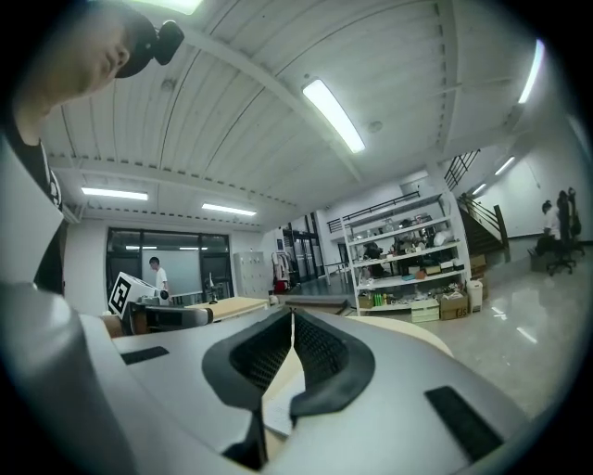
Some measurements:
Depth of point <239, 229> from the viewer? Roughly 15.8 feet from the viewpoint.
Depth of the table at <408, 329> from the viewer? Maybe 1.8 feet.
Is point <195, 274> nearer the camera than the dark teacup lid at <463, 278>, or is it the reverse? I can't find the dark teacup lid in this picture.
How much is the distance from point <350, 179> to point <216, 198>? It's about 10.4 feet.
